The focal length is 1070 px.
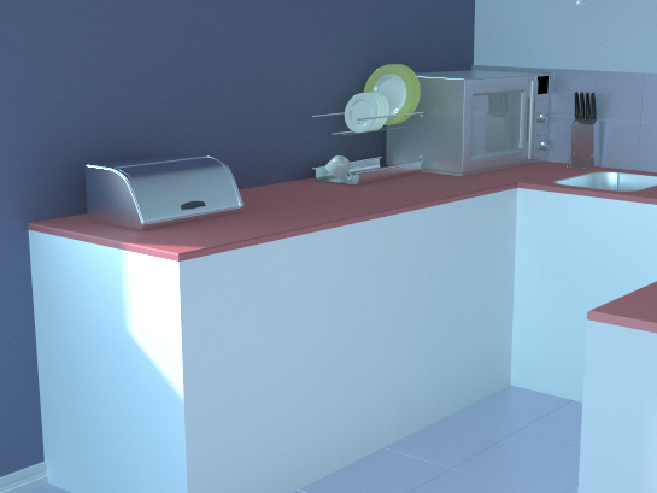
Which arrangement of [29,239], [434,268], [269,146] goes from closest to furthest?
[29,239] < [434,268] < [269,146]

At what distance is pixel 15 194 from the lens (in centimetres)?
294

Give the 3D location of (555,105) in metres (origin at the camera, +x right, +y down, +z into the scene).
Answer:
(0.91, -0.57, 4.23)

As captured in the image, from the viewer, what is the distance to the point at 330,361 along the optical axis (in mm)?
3071

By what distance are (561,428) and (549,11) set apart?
171 cm

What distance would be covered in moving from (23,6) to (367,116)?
1.26 meters

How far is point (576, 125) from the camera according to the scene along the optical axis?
4096 millimetres

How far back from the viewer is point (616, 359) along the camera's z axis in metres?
2.04

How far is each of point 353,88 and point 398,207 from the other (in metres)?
0.84

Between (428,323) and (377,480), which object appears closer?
(377,480)

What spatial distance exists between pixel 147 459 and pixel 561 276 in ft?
5.23

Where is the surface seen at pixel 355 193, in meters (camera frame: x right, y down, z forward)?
(0.09, -0.17, 3.48)

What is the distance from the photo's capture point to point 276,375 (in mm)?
2906

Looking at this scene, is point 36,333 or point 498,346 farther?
point 498,346

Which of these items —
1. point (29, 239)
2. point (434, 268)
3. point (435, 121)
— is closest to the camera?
point (29, 239)

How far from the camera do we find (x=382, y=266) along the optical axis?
319 centimetres

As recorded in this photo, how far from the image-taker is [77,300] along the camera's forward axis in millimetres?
2886

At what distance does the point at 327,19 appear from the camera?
148 inches

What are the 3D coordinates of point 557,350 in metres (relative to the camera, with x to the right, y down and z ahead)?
(0.81, 0.37, 3.72)

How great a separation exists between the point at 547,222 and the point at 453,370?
613mm

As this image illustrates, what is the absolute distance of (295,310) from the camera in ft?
9.61

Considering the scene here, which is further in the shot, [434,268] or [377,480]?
[434,268]

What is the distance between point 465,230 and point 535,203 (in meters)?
0.33
